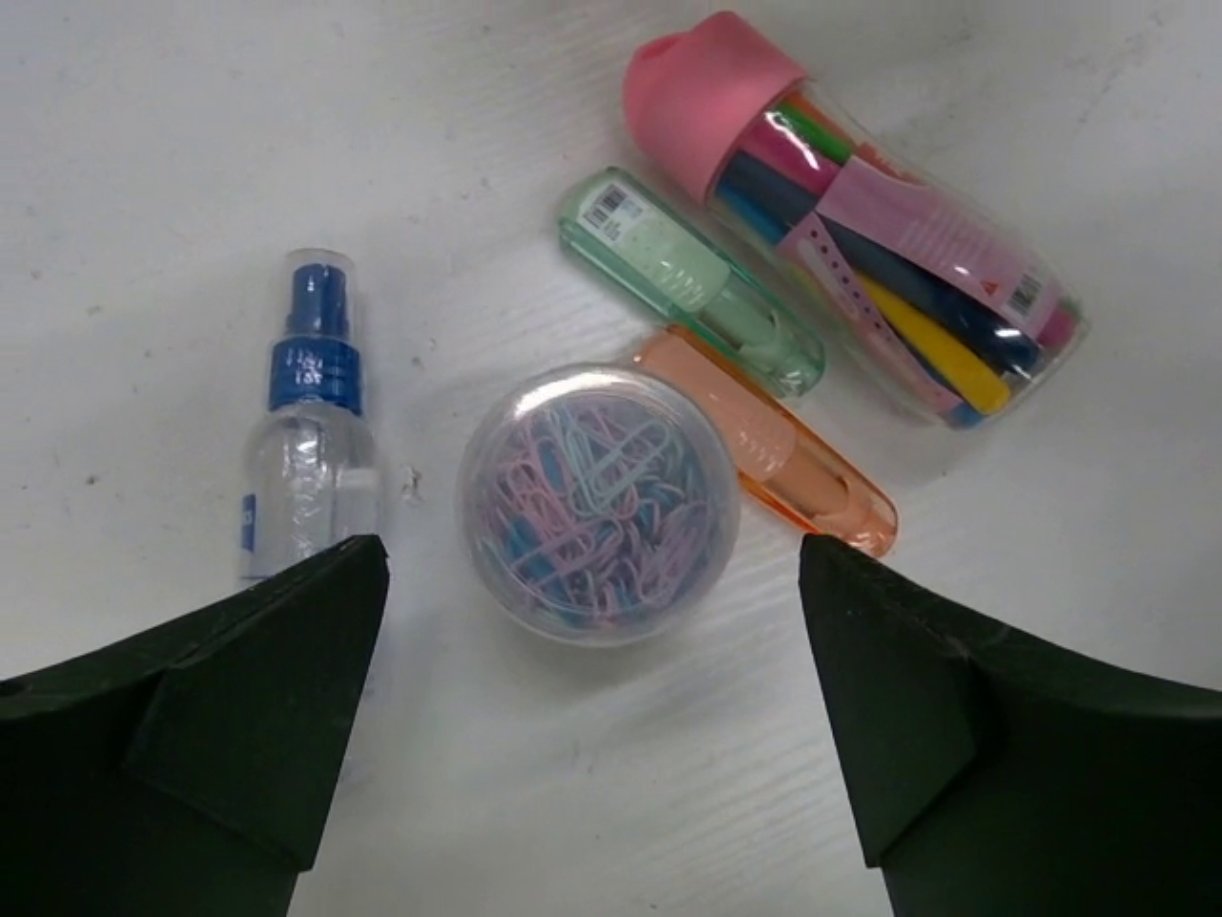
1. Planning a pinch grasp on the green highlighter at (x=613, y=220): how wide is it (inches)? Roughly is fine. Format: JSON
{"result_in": 1}
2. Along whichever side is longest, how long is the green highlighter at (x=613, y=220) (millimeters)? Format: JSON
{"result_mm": 86}
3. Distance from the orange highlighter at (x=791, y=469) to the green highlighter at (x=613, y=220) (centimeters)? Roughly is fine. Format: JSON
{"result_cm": 8}
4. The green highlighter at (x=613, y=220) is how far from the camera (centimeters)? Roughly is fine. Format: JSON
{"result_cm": 20}
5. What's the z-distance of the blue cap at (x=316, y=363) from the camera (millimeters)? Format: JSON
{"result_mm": 185}
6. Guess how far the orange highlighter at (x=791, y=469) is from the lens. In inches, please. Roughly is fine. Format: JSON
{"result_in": 8}
